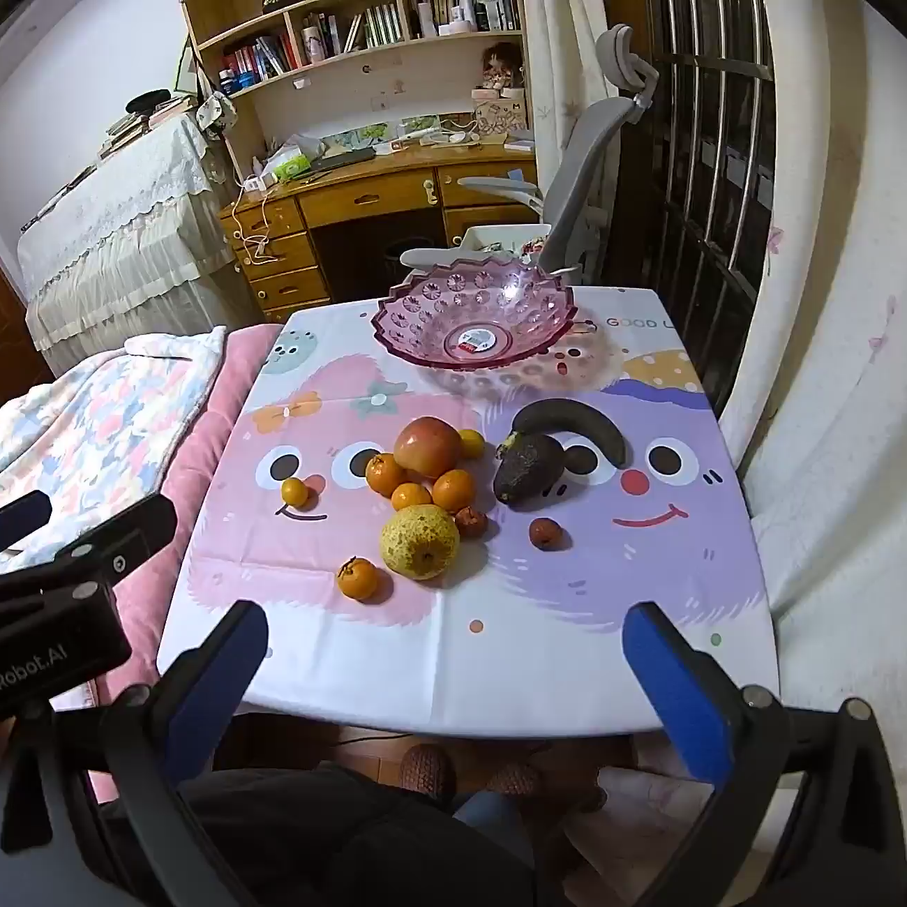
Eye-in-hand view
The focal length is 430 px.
Q1. if the fingers only open to 9 cm, is the red apple too wide for them?
A1. Nope

Q2. If the fingers spread to 3.9 cm, is the yellow fruit at (418, 536) too wide for them?
A2. Yep

Q3. What 3D move in camera directions (left/right, up/down, forward/back) takes the yellow fruit at (418, 536) to the position of the red apple at (430, 448)? Use cm.
A3. Right 1 cm, then up 8 cm, then forward 5 cm

Q4. The cloth at (418, 659) stays where it is. Does the red apple need to move up or down in the image to get there?
A4. Down

